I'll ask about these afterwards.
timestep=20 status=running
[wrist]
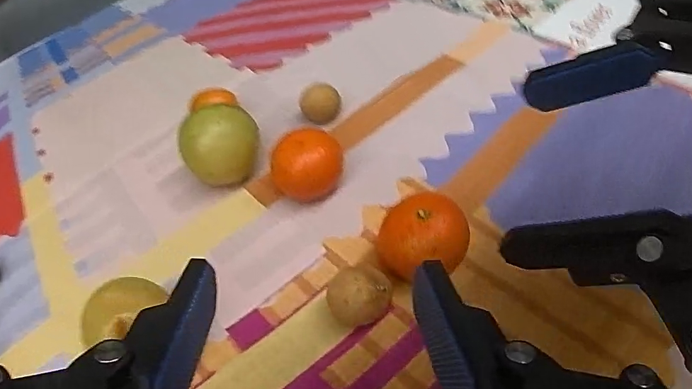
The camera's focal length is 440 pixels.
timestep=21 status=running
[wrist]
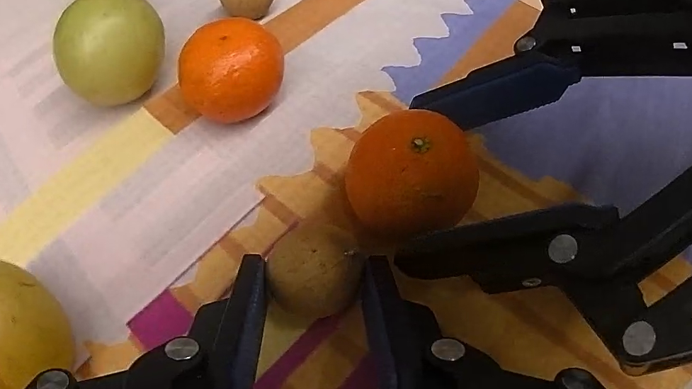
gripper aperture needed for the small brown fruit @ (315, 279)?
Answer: 2.4 cm
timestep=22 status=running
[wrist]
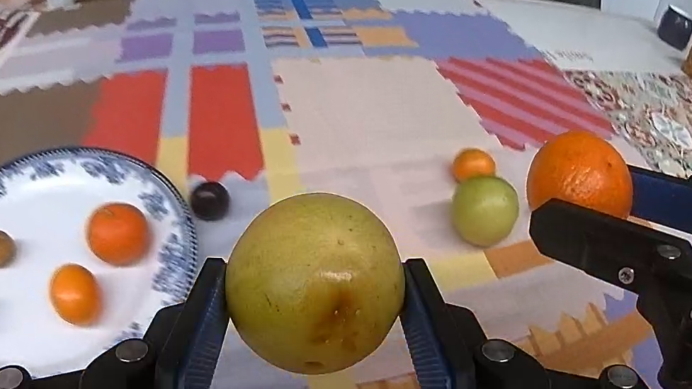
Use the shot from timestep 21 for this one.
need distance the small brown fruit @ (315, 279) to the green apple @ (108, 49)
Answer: 11.3 cm
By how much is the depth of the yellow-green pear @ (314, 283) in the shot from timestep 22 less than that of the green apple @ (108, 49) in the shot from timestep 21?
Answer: 5.3 cm
